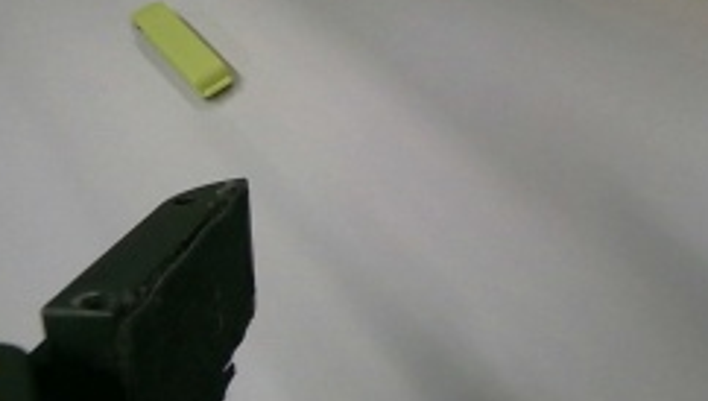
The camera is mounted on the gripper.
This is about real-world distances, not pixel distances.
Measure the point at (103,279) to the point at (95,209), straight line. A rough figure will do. 6 inches
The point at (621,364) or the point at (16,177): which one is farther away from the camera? the point at (16,177)
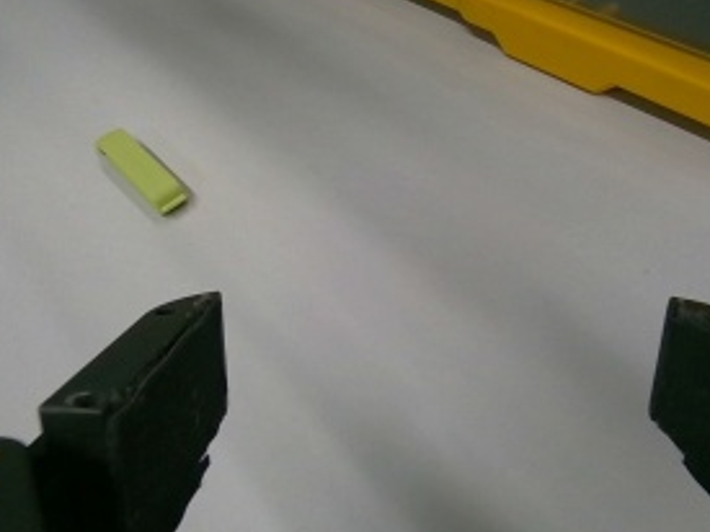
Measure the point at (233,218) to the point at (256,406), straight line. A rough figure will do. 3 inches
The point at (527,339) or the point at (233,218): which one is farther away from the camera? the point at (233,218)
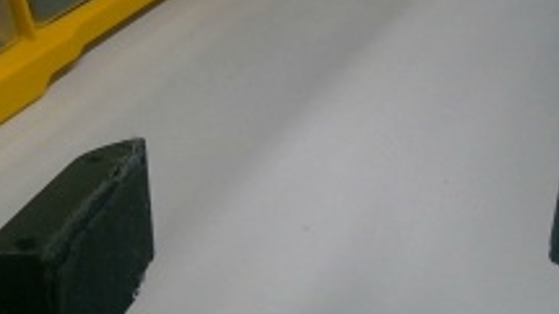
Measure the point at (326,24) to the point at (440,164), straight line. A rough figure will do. 5 inches
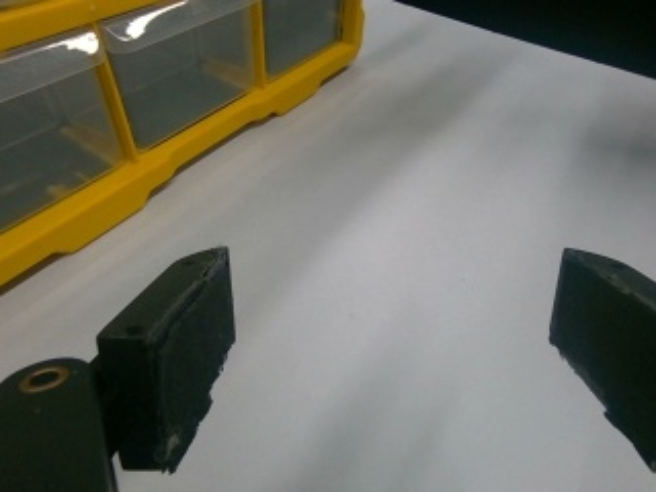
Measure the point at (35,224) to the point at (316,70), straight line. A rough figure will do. 10 inches
